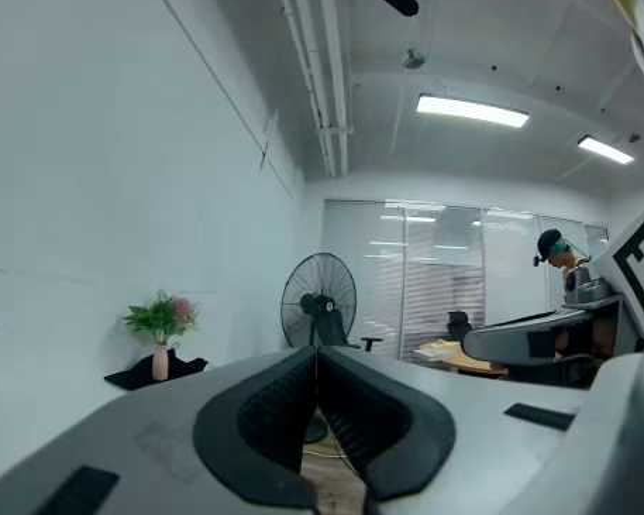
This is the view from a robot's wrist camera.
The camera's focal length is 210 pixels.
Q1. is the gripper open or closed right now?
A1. partly open, tips together

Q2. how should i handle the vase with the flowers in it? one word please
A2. gently

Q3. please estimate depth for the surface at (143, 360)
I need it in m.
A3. 0.59 meters

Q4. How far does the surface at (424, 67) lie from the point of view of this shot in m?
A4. 1.80 meters

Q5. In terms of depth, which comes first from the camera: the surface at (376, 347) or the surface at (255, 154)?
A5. The surface at (255, 154)

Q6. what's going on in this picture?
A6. a gripper with black padded fingers points into a white-walled office with a standing fan, a vase of flowers by the wall and a person in a dark cap on the right.

